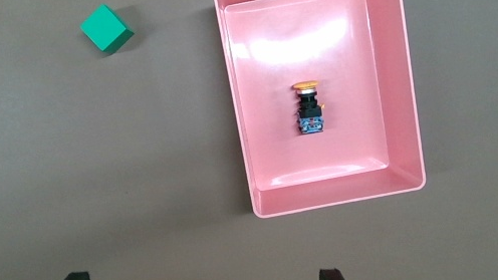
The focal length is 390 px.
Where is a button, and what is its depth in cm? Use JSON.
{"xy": [309, 108], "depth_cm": 59.3}
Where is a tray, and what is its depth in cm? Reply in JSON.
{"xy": [239, 114], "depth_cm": 54.0}
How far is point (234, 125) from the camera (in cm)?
62.4
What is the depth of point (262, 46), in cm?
60.7
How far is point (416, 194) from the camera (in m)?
0.637
